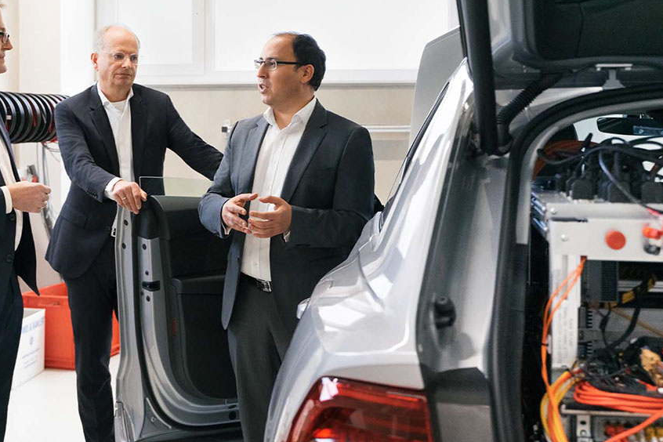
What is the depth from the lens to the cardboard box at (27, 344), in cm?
400.0
